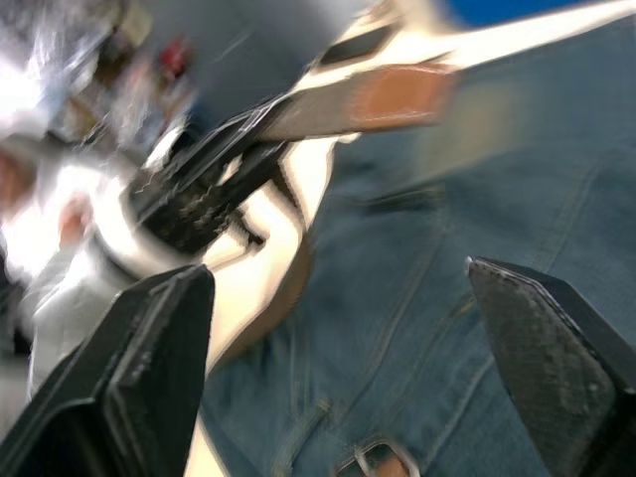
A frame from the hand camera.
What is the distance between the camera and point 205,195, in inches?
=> 7.6
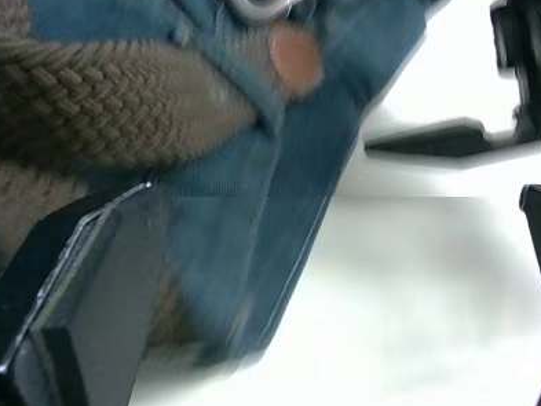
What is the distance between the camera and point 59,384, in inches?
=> 2.5
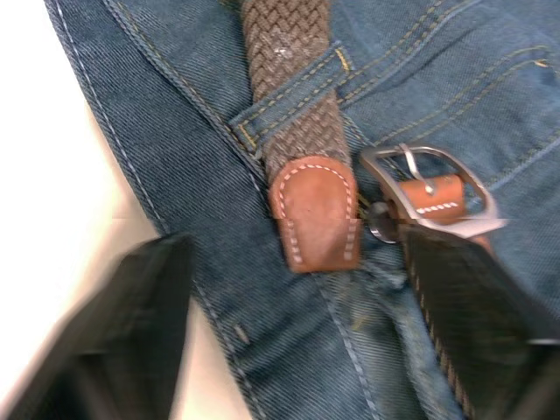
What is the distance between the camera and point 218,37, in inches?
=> 4.6
